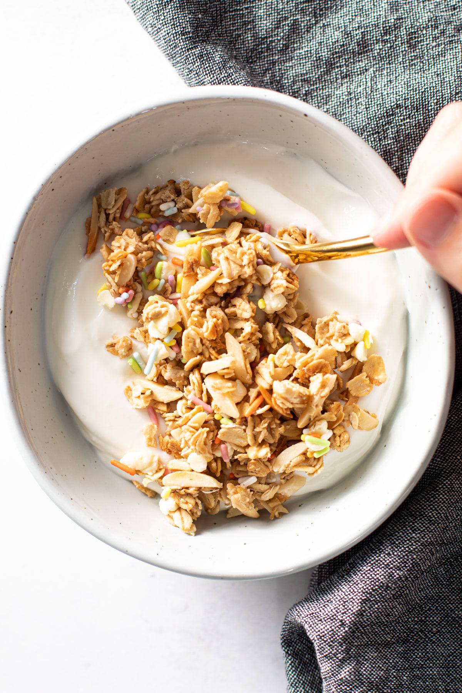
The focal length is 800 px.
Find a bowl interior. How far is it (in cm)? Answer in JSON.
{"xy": [113, 493], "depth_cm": 26.5}
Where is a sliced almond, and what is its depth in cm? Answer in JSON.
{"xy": [190, 480], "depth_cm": 25.0}
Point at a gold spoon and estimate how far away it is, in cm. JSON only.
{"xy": [313, 249], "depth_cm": 24.1}
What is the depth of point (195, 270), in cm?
24.8
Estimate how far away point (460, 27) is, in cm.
27.1
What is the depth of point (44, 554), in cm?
30.0
